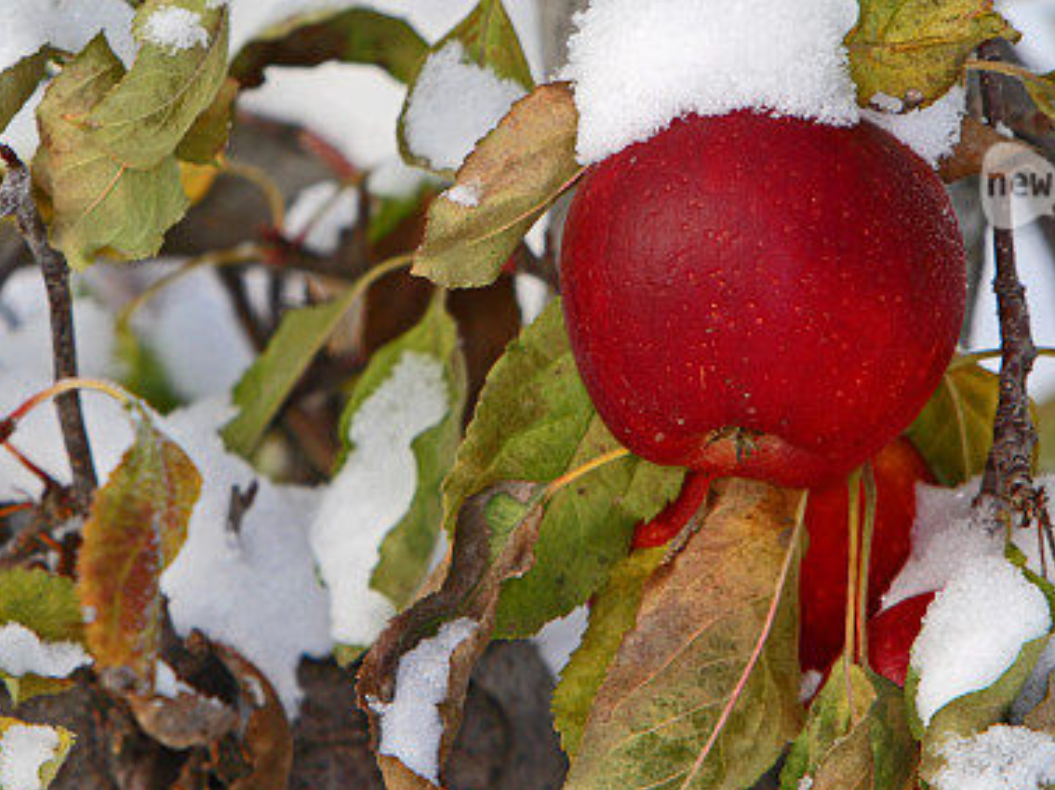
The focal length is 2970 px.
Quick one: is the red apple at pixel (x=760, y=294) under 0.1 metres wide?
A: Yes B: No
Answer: A
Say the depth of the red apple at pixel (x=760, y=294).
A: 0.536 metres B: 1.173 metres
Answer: A
